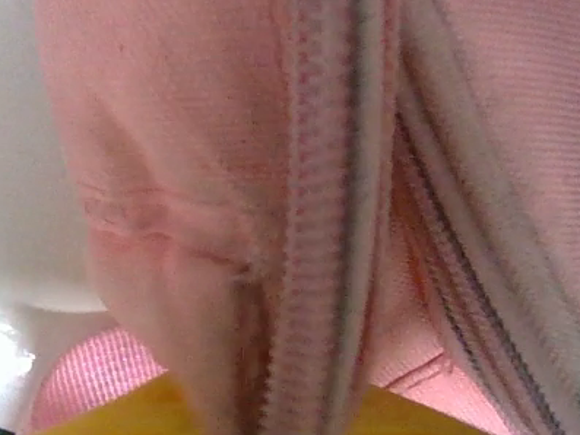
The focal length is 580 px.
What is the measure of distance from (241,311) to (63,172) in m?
0.046

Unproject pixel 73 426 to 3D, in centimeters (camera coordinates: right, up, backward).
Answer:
(-2.7, -2.6, -7.0)

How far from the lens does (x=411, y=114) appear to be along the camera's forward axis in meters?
0.088

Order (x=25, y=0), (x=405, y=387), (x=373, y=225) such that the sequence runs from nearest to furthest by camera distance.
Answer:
(x=373, y=225) → (x=25, y=0) → (x=405, y=387)

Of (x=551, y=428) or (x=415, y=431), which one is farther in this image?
(x=551, y=428)

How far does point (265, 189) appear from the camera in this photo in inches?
2.95

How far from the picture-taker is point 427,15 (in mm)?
84

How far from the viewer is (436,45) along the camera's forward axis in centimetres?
8.6

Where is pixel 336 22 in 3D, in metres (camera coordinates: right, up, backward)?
(0.005, 0.021, -0.061)

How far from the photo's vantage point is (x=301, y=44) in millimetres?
62

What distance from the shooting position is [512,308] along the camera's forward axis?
3.82 inches

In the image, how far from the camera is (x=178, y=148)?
0.077 metres

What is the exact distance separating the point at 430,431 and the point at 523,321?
0.108 ft

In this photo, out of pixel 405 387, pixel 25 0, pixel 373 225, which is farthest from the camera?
pixel 405 387

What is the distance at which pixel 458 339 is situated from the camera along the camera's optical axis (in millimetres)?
102

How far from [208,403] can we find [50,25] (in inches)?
2.37

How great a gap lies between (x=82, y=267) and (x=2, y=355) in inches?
0.90

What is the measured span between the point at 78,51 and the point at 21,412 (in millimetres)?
72

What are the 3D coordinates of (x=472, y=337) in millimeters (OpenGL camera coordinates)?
(30, -20, -100)

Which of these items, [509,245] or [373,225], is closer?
[373,225]

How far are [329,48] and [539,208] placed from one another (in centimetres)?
5.1

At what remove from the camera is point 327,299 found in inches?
2.54

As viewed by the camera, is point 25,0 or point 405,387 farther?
point 405,387
